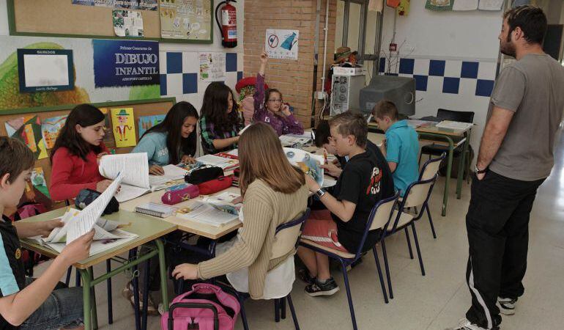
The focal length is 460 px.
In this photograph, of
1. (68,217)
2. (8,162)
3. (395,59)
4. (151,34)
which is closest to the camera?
(8,162)

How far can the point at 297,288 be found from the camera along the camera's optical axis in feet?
9.39

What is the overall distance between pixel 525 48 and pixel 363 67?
4.05 meters

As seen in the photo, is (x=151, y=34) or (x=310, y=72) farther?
(x=310, y=72)

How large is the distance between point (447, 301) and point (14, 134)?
3.01 metres

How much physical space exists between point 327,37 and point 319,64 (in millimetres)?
308

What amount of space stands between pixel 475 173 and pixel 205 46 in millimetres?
3046

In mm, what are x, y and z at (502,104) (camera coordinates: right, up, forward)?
(993, 273, 2076)

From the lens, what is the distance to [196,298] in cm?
191

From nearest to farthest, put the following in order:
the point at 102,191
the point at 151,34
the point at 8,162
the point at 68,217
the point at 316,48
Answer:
the point at 8,162, the point at 68,217, the point at 102,191, the point at 151,34, the point at 316,48

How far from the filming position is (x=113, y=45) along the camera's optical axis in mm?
3662

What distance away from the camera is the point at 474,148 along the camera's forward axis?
5.67 meters

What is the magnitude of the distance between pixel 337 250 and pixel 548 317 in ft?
4.33

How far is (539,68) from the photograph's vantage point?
6.80 feet

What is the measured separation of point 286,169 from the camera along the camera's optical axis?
6.61ft

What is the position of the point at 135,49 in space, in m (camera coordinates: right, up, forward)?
(-1.22, 0.96, 3.83)

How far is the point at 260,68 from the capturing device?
15.2 feet

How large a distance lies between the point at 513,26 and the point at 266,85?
3067 mm

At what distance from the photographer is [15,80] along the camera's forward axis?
3.09 m

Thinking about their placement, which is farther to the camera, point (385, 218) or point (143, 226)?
point (385, 218)

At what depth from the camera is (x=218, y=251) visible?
7.49ft

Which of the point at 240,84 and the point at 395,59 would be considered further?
the point at 395,59

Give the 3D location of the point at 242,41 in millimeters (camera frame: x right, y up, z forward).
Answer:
(-431, 1357, 5059)
